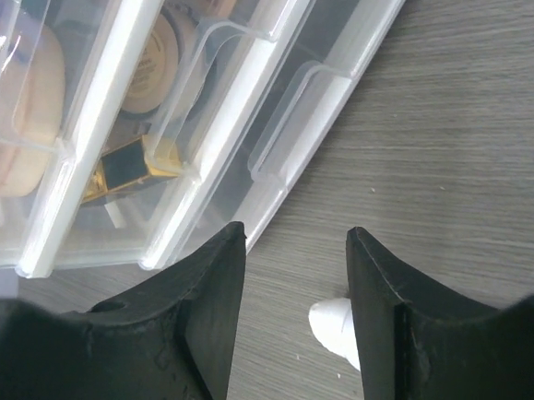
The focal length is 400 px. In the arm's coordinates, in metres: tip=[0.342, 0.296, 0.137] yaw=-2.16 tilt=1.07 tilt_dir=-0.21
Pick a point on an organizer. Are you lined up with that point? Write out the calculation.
Organizer: at (136, 53)
Going straight down, the gripper lands at: (407, 228)
Gap right in the image ≈ -0.050 m
Gap up in the image ≈ 0.070 m
Image right, in the arm's axes = (cos(yaw), sin(yaw)) = (cos(-2.16), sin(-2.16)) = (-0.556, -0.831)
Image up, in the arm's axes = (-sin(yaw), cos(yaw)) = (0.831, -0.556)
Move = gap right · image right + gap up · image up = -0.050 · (-0.556, -0.831) + 0.070 · (0.831, -0.556) = (0.086, 0.003) m
Target = tip + move = (0.342, 0.296) + (0.086, 0.003) = (0.428, 0.299) m
Distance to move = √(0.086² + 0.003²) = 0.086 m
Lined up (within 0.02 m)? 0.086 ≥ 0.02, so no
